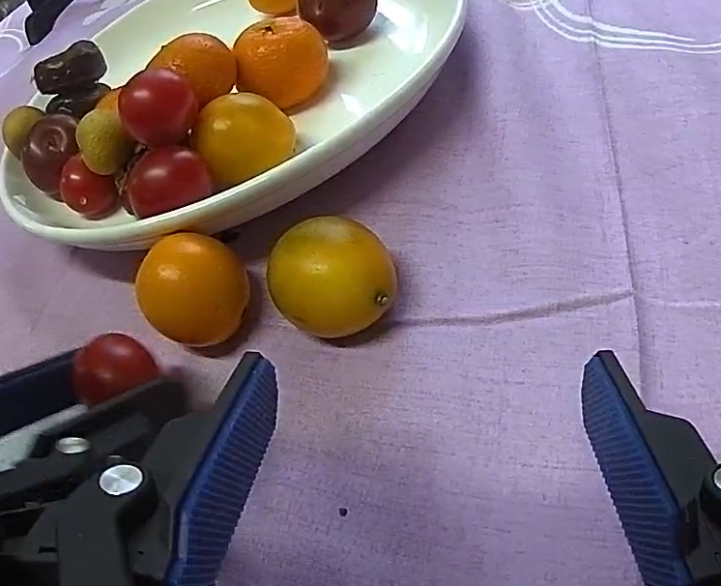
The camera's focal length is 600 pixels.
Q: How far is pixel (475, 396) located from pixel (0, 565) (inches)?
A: 5.1 in
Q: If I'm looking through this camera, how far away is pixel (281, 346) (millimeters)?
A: 197 mm
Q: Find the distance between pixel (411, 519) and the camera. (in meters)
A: 0.151 m
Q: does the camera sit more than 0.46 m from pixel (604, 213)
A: no
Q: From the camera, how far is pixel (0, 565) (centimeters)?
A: 6.9 cm
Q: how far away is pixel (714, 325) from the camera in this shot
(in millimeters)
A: 150 mm
